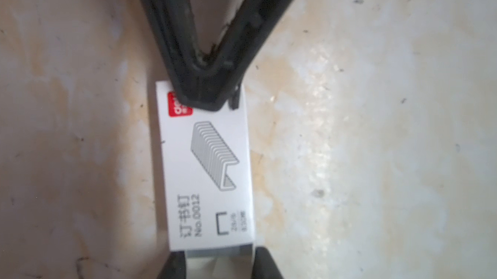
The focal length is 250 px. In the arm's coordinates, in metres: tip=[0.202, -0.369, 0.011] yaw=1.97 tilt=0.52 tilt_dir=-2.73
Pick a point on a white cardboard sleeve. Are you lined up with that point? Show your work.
White cardboard sleeve: at (205, 138)
Where the gripper would land: (217, 265)
Offset right in the picture ≈ -0.004 m
Offset up in the picture ≈ 0.045 m
Picture right, in the arm's axes = (cos(yaw), sin(yaw)) = (cos(1.97), sin(1.97)) = (-0.389, 0.921)
Picture up, in the arm's axes = (-sin(yaw), cos(yaw)) = (-0.921, -0.389)
Move = offset right × picture right + offset up × picture up = -0.004 × (-0.389, 0.921) + 0.045 × (-0.921, -0.389) = (-0.040, -0.021) m
New position = tip + move = (0.202, -0.369) + (-0.040, -0.021) = (0.162, -0.390) m
Distance to move = √((-0.040)² + (-0.021)²) = 0.045 m
Lined up (within 0.02 m)? 0.045 ≥ 0.02, so no
